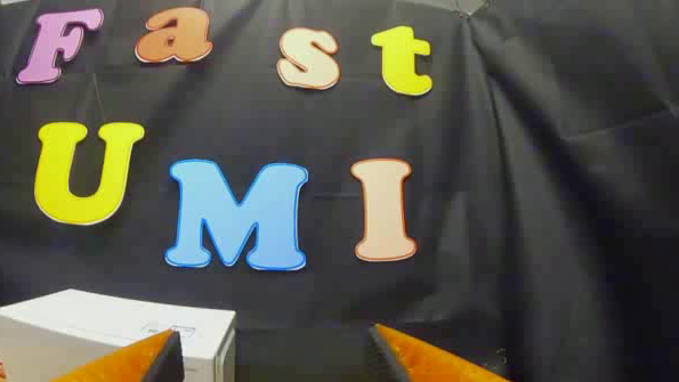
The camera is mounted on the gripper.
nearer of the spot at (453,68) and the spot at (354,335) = the spot at (354,335)
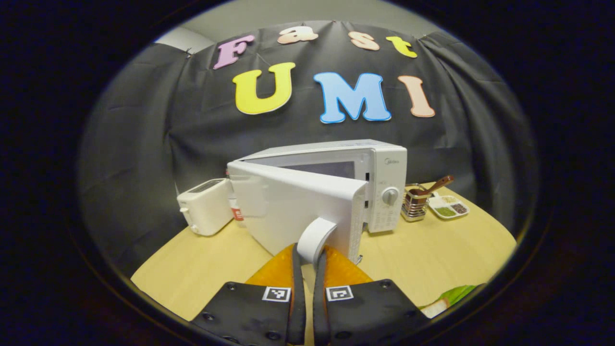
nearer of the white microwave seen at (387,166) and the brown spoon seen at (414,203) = the white microwave
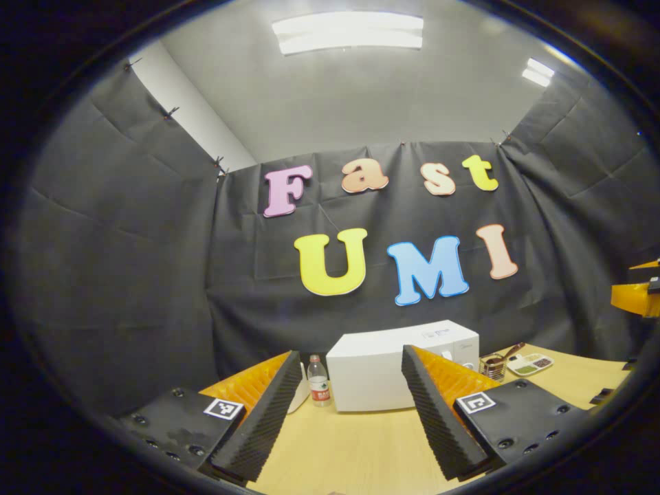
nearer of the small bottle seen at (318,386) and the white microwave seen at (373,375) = the white microwave
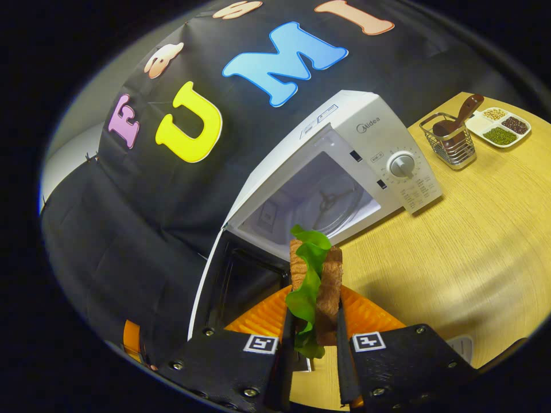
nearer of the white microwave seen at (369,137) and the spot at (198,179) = the white microwave seen at (369,137)
